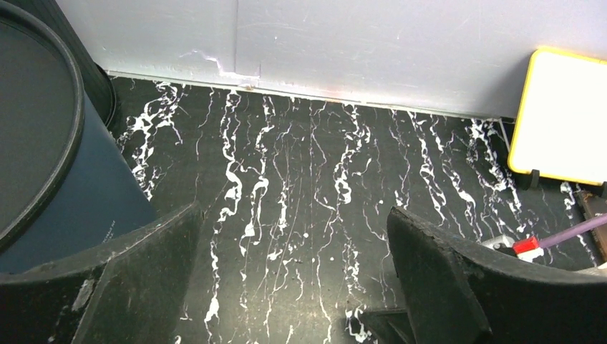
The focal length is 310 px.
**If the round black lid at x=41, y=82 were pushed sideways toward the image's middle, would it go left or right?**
Right.

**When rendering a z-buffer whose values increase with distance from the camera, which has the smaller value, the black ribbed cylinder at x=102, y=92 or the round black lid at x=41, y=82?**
The round black lid.

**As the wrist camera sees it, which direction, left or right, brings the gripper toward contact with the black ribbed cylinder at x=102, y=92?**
Left.

